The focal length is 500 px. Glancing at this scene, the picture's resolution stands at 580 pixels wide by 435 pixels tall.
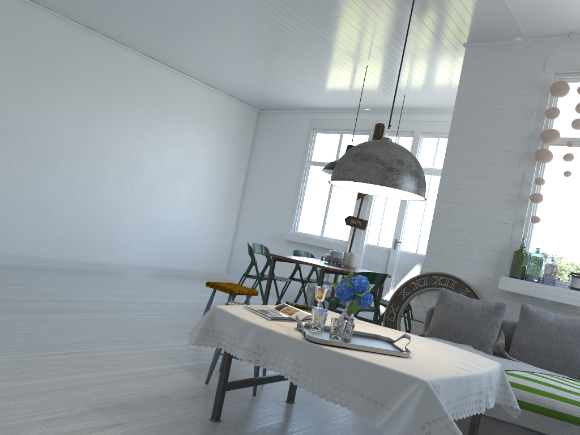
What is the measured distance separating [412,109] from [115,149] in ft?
16.3

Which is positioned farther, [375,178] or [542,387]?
[542,387]

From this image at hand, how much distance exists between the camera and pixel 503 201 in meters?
5.15

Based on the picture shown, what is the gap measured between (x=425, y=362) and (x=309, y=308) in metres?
1.08

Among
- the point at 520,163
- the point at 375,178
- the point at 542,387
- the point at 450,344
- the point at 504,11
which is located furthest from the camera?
the point at 520,163

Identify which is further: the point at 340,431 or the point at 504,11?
the point at 504,11

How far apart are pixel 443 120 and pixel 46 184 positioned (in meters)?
6.23

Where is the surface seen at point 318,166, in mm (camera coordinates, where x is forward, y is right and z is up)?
(9634, 549, 1158)

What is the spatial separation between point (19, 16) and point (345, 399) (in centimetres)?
698

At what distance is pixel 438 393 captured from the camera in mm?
2285

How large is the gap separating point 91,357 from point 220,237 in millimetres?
6567

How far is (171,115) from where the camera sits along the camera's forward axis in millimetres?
8985

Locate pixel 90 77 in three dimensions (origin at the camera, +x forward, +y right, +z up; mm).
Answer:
(7735, -3067, 2300)

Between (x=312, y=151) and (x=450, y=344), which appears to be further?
(x=312, y=151)

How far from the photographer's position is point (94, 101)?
25.7 ft

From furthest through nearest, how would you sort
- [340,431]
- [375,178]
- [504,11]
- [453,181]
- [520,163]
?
[453,181]
[520,163]
[504,11]
[340,431]
[375,178]

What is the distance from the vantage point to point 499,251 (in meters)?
5.11

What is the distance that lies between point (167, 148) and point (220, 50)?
2.32m

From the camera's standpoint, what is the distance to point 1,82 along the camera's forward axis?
6785mm

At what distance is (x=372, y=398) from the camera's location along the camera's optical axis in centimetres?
235

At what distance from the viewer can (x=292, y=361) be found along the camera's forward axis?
2.58 meters

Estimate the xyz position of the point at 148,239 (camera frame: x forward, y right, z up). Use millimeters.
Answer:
(8989, -2540, -227)

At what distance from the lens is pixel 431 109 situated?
8.22m
